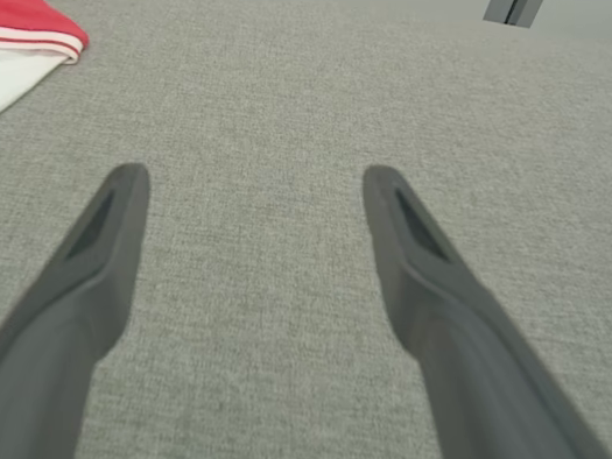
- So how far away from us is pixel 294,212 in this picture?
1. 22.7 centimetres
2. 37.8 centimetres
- 1.
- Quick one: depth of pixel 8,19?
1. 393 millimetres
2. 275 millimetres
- 2.
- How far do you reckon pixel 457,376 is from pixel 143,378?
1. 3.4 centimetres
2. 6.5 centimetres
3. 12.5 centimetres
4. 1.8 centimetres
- 3.
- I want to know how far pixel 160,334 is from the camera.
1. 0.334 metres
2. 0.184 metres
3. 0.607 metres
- 2.
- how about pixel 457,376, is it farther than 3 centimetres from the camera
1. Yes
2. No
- 1.
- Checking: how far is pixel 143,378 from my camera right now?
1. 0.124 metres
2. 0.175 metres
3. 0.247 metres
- 2.
